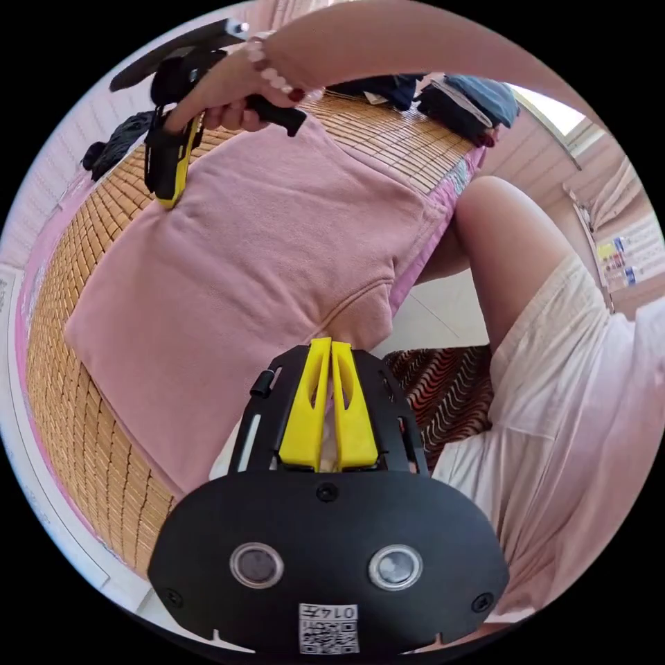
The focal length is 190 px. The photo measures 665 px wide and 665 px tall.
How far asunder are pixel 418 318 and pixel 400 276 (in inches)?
25.66

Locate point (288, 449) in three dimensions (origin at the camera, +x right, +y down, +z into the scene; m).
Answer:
(-0.017, 0.039, 0.062)

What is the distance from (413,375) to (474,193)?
41.9 centimetres

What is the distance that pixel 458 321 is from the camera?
0.84 meters

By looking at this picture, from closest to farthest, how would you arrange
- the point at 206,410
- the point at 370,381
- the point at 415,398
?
the point at 370,381, the point at 206,410, the point at 415,398

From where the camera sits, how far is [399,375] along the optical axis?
0.50 metres

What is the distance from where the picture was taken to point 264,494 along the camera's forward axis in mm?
44

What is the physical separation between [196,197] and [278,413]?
0.23 meters

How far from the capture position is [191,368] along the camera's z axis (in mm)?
139

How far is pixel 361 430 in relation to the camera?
7.0cm

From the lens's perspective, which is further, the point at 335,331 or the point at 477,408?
the point at 477,408

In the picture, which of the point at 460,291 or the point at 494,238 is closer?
the point at 494,238

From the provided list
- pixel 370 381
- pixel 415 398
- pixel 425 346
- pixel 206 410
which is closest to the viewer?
pixel 370 381

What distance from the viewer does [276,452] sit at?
0.201ft

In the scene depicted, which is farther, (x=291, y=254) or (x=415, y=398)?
(x=415, y=398)

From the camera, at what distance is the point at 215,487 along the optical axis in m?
0.04

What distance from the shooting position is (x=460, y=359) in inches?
12.74

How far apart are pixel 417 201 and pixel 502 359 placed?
23.2cm

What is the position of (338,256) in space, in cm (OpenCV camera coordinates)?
(0.3, -7.7, 17.3)

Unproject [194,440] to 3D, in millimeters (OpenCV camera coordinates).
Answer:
(-121, 87, 130)

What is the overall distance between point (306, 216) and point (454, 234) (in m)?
0.32

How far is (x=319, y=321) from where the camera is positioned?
0.17 m

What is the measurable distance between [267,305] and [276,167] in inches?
6.56
